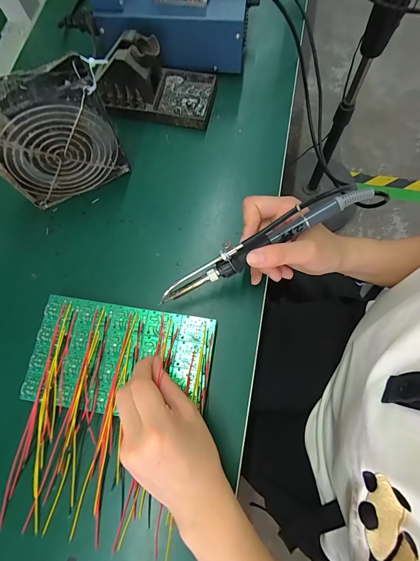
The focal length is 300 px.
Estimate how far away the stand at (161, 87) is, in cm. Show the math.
Edges: (98, 70), (214, 99)
Physical size parallel to the image plane ≈ 14.6 cm
Size in pixels = √((214 - 98)² + (99 - 70)²) = 120 px
Depth = focal length · physical size / size in pixels = 300 · 14.6 / 120 = 36.5 cm
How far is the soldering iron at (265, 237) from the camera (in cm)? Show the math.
Edges: (162, 294), (370, 188)
Physical size parallel to the image plane ≈ 20.7 cm
Size in pixels = √((370 - 162)² + (294 - 188)²) = 233 px
Depth = focal length · physical size / size in pixels = 300 · 20.7 / 233 = 26.7 cm
